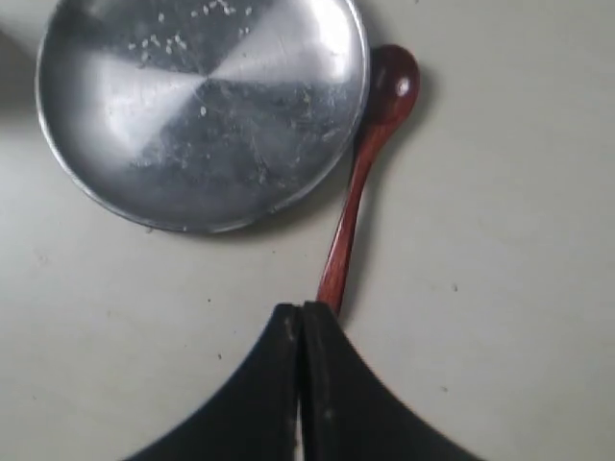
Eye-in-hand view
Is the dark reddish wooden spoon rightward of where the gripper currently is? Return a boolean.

True

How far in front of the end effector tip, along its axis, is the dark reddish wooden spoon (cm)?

18.9

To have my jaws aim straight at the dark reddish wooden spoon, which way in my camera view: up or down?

up

